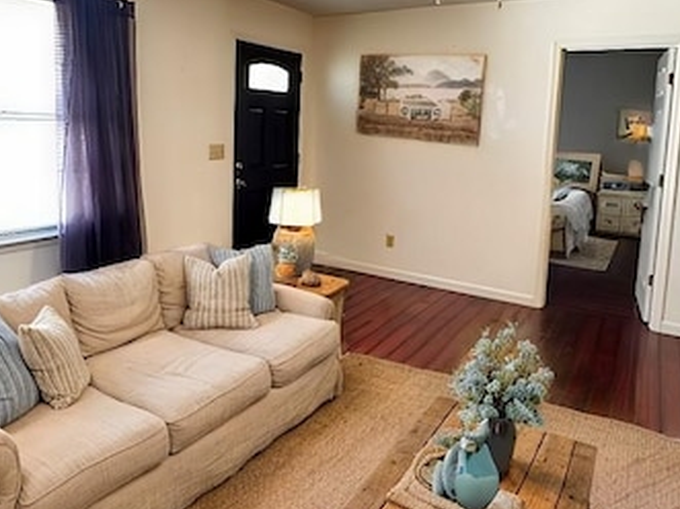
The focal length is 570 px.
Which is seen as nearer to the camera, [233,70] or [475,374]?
[475,374]

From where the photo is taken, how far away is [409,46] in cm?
493

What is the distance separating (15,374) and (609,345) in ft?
12.0

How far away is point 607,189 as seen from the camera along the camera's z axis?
25.7ft

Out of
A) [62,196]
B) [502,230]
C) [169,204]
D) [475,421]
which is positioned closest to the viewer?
[475,421]

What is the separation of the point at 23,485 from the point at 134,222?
6.67 ft

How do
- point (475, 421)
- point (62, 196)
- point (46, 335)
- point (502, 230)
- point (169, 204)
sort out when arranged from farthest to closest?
point (502, 230) → point (169, 204) → point (62, 196) → point (46, 335) → point (475, 421)

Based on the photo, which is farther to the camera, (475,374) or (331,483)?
(331,483)

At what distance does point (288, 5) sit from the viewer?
4857 millimetres

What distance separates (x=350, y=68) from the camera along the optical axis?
5.30 meters

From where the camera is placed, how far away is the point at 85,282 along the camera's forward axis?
2683mm

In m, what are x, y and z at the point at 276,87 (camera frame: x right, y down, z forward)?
(-0.59, -1.57, 5.06)

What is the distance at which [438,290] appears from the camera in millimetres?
5228

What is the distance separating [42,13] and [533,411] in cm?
318

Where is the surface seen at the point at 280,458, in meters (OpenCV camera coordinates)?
(-0.26, 0.89, 2.70)

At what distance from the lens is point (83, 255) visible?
337cm

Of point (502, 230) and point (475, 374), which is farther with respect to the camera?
point (502, 230)

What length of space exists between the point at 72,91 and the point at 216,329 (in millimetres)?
1579

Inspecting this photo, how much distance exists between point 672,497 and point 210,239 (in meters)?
3.36

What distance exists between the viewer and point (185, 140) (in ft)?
13.5

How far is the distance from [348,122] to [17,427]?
4048mm

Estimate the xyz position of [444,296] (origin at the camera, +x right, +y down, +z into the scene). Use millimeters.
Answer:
(921, 329, 5056)

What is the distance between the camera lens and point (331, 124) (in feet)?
18.2
